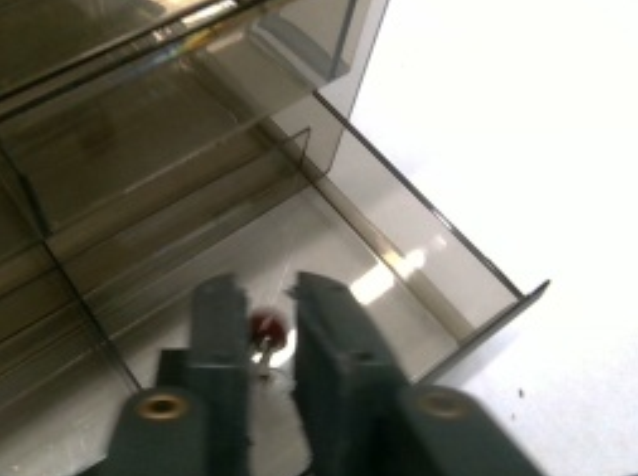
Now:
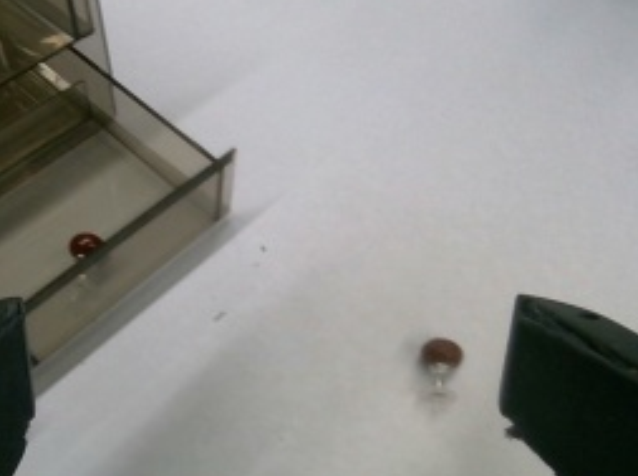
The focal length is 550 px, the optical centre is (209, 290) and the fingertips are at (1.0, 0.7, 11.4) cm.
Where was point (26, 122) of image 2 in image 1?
[221, 175]
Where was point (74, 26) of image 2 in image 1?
[333, 69]
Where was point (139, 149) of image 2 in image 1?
[356, 220]
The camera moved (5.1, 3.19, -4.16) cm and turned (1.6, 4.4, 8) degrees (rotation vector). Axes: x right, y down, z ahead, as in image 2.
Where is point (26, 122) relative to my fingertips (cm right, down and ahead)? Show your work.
In image 1: (221, 175)
Lens distortion: small
With the camera's turn undone = (221, 175) rotated by (-1.6, -4.4, -8) degrees = (164, 193)
Parallax in x = 164 - 26 = 138 px
Pixels from centre = 164 - 209 = -45 px
Depth = (focal length * move right - pixels from centre * move ahead) / parallax = (550 * 5.1 - (-45) * (-4.16)) / 138 = (2805 - 187.2) / 138 = 2617.8 / 138 = 19.0 cm
Right of the camera = (x - centre x) * depth / focal length = (26 - 209) * 19.0 / 550 = -6.3 cm
Down from the camera = (y - centre y) * depth / focal length = (122 - 290) * 19.0 / 550 = -5.8 cm
From the fingertips = (right, down, depth) - fingertips = (-6.3, -5.8, 19.0) - (1.0, 0.7, 11.4) = (-7.3, -6.5, 7.6) cm
Between the fingers? no
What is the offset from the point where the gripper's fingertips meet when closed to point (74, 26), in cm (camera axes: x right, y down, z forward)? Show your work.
In image 1: (333, 69)
Lens distortion: small
With the camera's turn undone = (333, 69) rotated by (-1.6, -4.4, -8) degrees = (258, 77)
Parallax in x = 258 - 74 = 184 px
Pixels from centre = 258 - 209 = 49 px
Depth = (focal length * move right - pixels from centre * move ahead) / parallax = (550 * 5.1 - 49 * (-4.16)) / 184 = (2805 - (-203.84)) / 184 = 3008.84 / 184 = 16.4 cm
Right of the camera = (x - centre x) * depth / focal length = (74 - 209) * 16.4 / 550 = -4.0 cm
Down from the camera = (y - centre y) * depth / focal length = (26 - 290) * 16.4 / 550 = -7.9 cm
From the fingertips = (right, down, depth) - fingertips = (-4.0, -7.9, 16.4) - (1.0, 0.7, 11.4) = (-5.0, -8.6, 5.0) cm
Between the fingers? no
